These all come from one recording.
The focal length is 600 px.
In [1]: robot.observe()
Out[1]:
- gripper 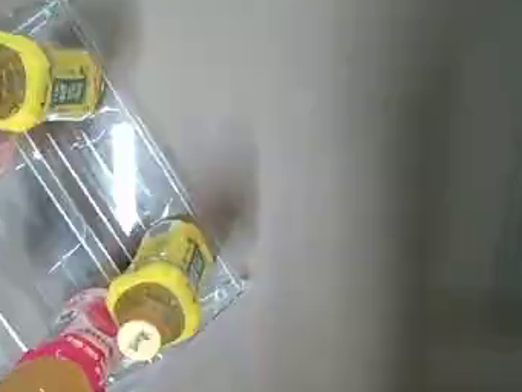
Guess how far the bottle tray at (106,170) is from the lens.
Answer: 22.4in
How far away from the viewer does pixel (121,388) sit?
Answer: 24.0in
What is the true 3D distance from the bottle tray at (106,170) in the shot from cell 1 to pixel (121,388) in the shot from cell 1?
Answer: 9.2in
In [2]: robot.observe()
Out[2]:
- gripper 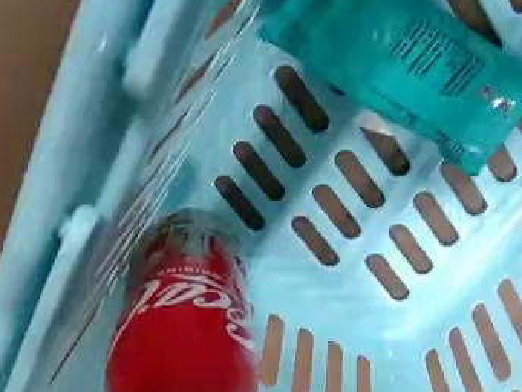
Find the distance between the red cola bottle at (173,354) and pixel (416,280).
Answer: 8.2in
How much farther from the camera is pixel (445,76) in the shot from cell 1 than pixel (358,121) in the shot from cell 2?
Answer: 10.2in
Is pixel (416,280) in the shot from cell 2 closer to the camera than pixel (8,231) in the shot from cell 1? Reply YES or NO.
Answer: YES
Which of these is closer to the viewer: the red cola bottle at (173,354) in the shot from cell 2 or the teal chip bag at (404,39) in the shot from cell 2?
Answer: The red cola bottle
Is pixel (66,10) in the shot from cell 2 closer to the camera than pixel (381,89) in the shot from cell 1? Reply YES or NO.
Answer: YES
